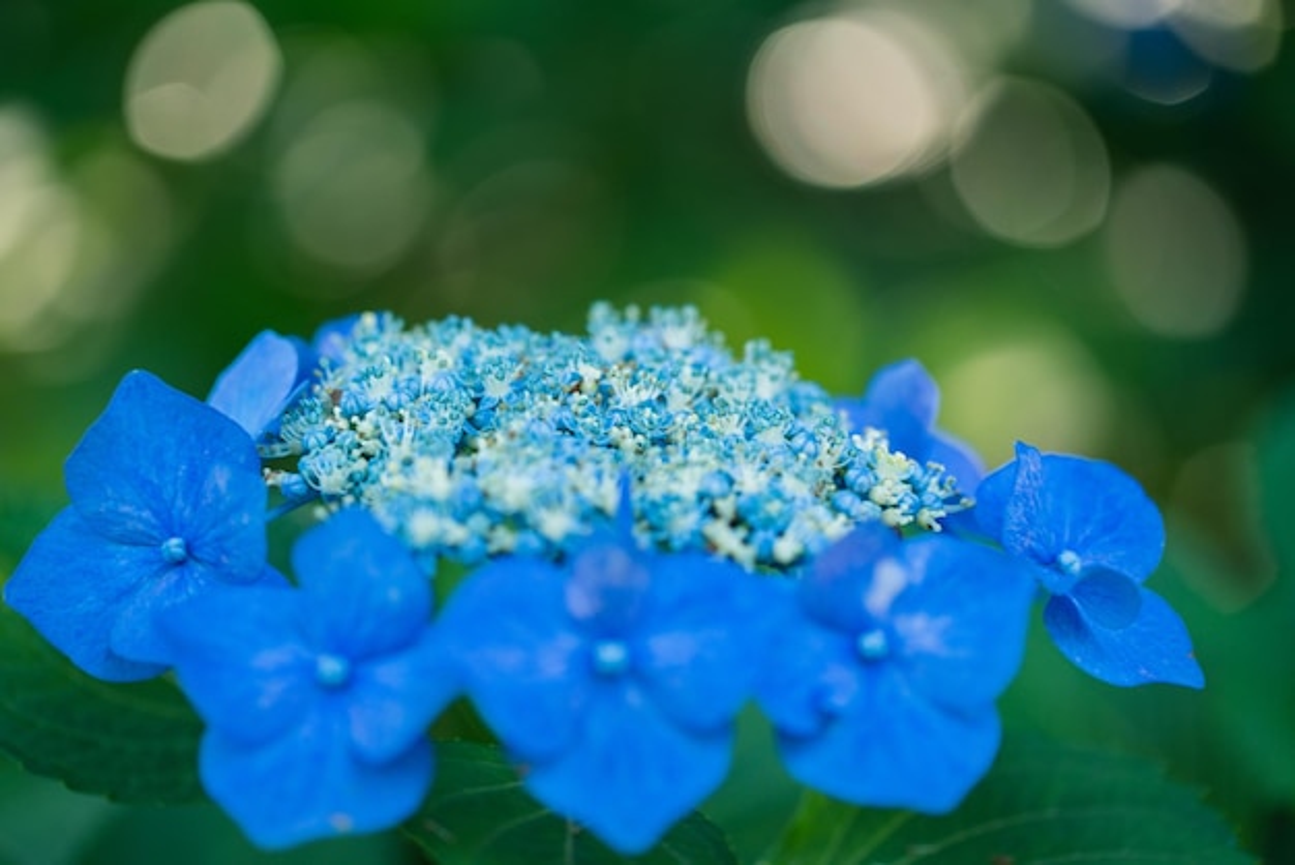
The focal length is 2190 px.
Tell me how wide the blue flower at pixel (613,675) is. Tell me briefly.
Somewhere near 3.6 cm.
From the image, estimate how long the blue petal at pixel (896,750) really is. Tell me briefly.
About 2.5 cm, I think.
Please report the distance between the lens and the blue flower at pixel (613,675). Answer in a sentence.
I'd estimate 25.4 cm.
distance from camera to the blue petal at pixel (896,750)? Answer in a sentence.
That's 25.9 cm.
